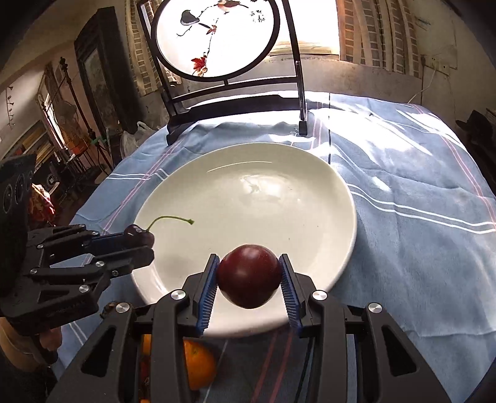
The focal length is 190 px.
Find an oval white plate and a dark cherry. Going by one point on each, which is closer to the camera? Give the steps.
Oval white plate: at (274, 196), depth ≈ 23.3 cm
Dark cherry: at (248, 273), depth ≈ 9.8 cm
Depths: 9.8 < 23.3
Closer: dark cherry
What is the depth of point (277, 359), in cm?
11.9
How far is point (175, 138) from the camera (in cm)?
47.1
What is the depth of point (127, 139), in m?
1.031
